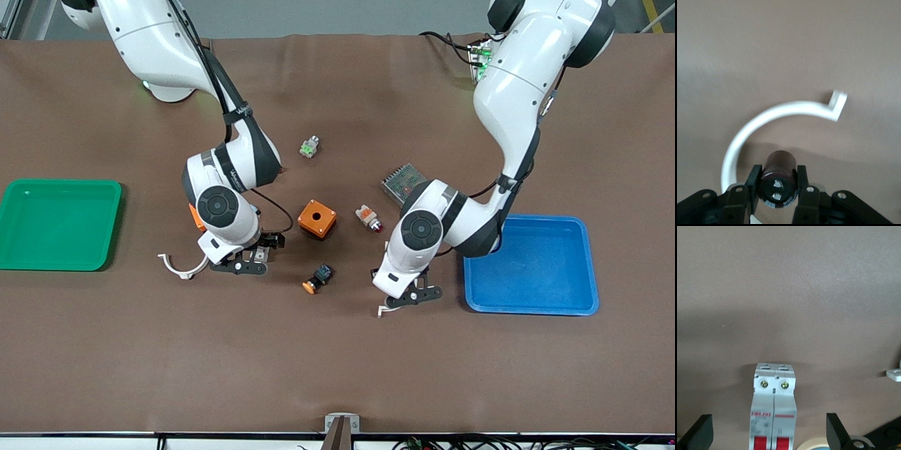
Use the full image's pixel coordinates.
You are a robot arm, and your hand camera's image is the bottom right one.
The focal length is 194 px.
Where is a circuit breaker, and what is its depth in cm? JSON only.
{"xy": [773, 426], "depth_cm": 15.0}
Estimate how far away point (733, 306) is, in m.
0.189
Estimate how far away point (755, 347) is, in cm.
20.0
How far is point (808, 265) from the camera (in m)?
0.182
